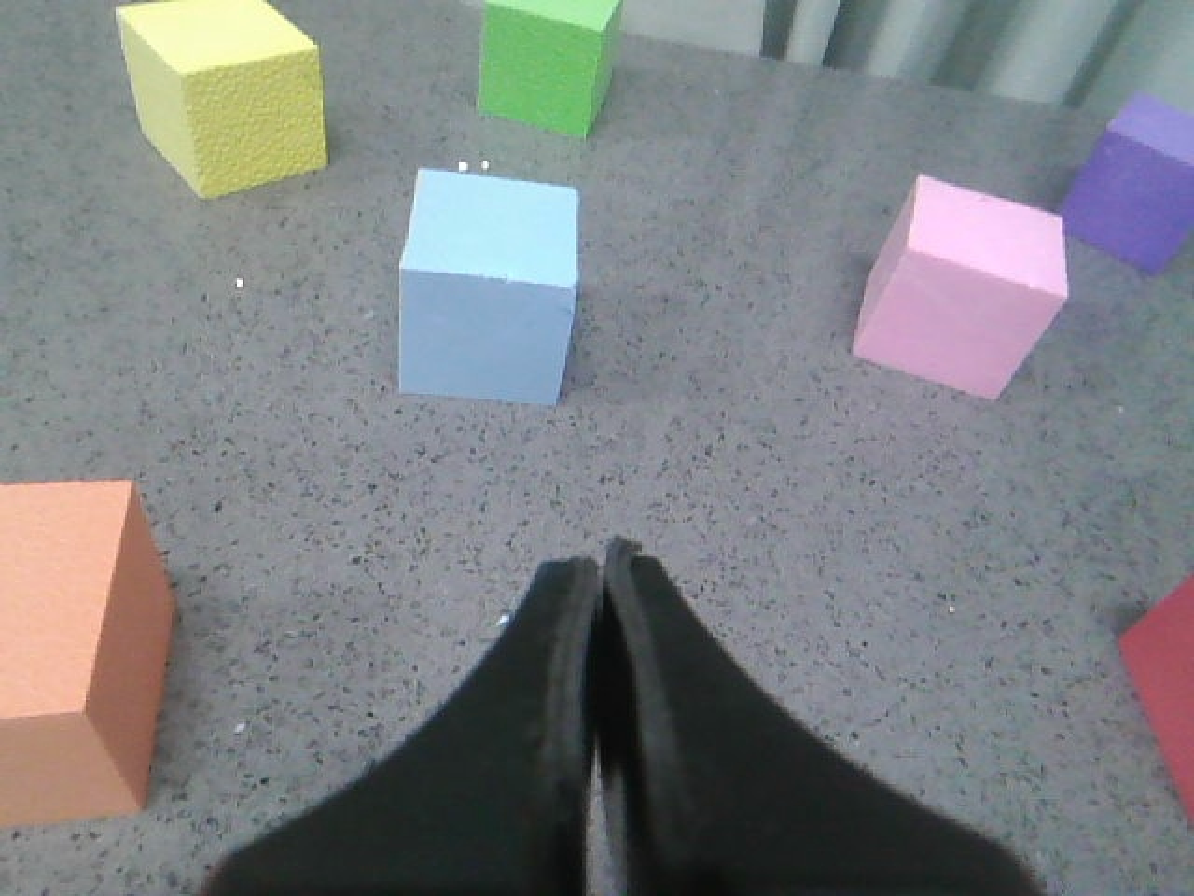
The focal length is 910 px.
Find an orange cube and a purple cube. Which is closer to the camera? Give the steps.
Orange cube: pixel (84, 588), depth ≈ 20.3 cm
Purple cube: pixel (1129, 204), depth ≈ 46.6 cm
Depths: 20.3 < 46.6
Closer to the camera: orange cube
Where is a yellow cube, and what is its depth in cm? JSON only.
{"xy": [226, 79], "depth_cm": 36.9}
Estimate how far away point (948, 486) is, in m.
0.35
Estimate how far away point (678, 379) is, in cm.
36.8
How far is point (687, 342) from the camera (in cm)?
38.5
